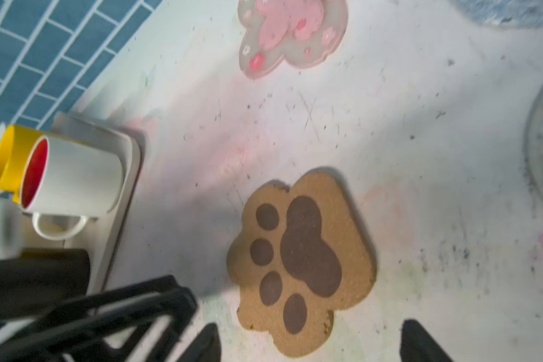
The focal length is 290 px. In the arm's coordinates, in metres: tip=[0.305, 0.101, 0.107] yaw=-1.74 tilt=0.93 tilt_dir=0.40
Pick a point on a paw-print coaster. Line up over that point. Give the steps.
Paw-print coaster: at (301, 265)
Going straight down, the gripper lands at: (398, 301)
Offset right in the image ≈ -0.069 m
Offset up in the image ≈ 0.018 m
Image right, in the arm's axes = (cos(yaw), sin(yaw)) = (cos(-1.74), sin(-1.74)) = (-0.168, -0.986)
Image up, in the arm's axes = (-sin(yaw), cos(yaw)) = (0.986, -0.168)
Move = offset right × image right + offset up × image up = -0.069 × (-0.168, -0.986) + 0.018 × (0.986, -0.168) = (0.029, 0.065) m
New position = tip + move = (0.305, 0.101) + (0.029, 0.065) = (0.334, 0.166) m
Distance to move = √(0.029² + 0.065²) = 0.071 m
Lined up before moving (within 0.02 m)? 0.071 ≥ 0.02, so no
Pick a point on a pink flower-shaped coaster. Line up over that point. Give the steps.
Pink flower-shaped coaster: at (293, 10)
Going straight down, the gripper lands at: (398, 301)
Offset right in the image ≈ -0.079 m
Offset up in the image ≈ 0.235 m
Image right, in the arm's axes = (cos(yaw), sin(yaw)) = (cos(-1.74), sin(-1.74)) = (-0.168, -0.986)
Image up, in the arm's axes = (-sin(yaw), cos(yaw)) = (0.986, -0.168)
Move = offset right × image right + offset up × image up = -0.079 × (-0.168, -0.986) + 0.235 × (0.986, -0.168) = (0.245, 0.038) m
New position = tip + move = (0.305, 0.101) + (0.245, 0.038) = (0.550, 0.139) m
Distance to move = √(0.245² + 0.038²) = 0.248 m
Lined up before moving (within 0.02 m)? 0.248 ≥ 0.02, so no
